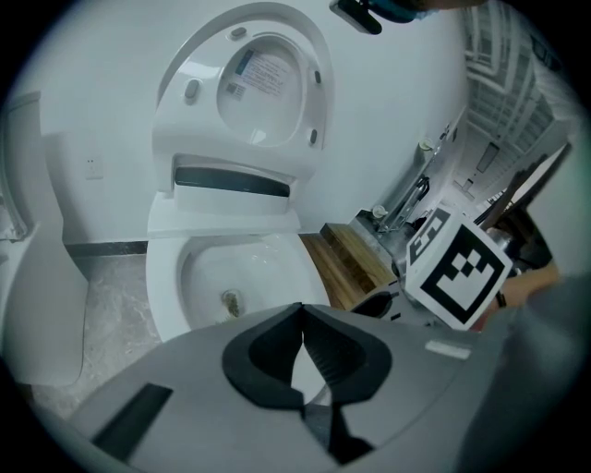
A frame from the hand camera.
- distance from point (192,246) to point (331,256)? Answer in mm. Roughly is fine. Just the number.
= 886
- How much distance separates the camera from point (323,327)? Answer in mm. Roughly is fine. Just the number.
= 77
- From the viewpoint of this shot, is point (192,246) under 100 mm away? (yes/no)
= No.
- Looking at this photo, what's the depth of point (322,106)? Answer in mm. Roughly is fine. Just the number.
= 312
- So how far away from us is point (339,273) in this picture? Answer in mm. Roughly is fine. Just the number.
= 911
- From this vantage point, how far off is point (331,256)? Answer in mm. Roughly is fine. Just the number.
= 1007
- Is point (307,114) at less than 130 mm from the camera? (yes/no)
= No.
- Please report the distance between the lens and point (398,121). Answer in mm. Roughly is fine. Just the number.
= 641
